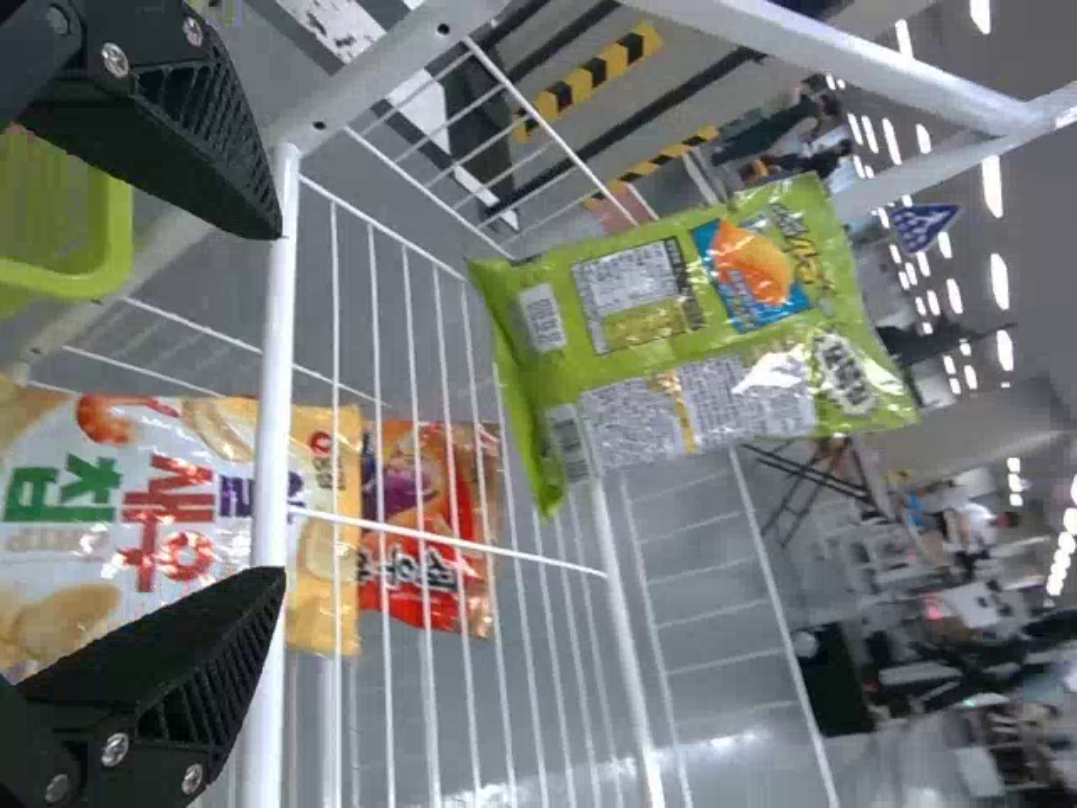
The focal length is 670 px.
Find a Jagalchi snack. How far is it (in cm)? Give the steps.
Location: (704, 329)
Edge pixels: (504, 393), (860, 298)
Span in the image = sqrt((860 - 504)^2 + (393 - 298)^2) = 368 px
True span: about 22.2 cm
Distance from the camera = focal length * true span / span in the image = 670 * 22.2 / 368 = 40.4 cm
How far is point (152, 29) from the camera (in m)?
0.120
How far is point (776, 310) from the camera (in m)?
0.378
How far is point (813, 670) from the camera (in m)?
3.616
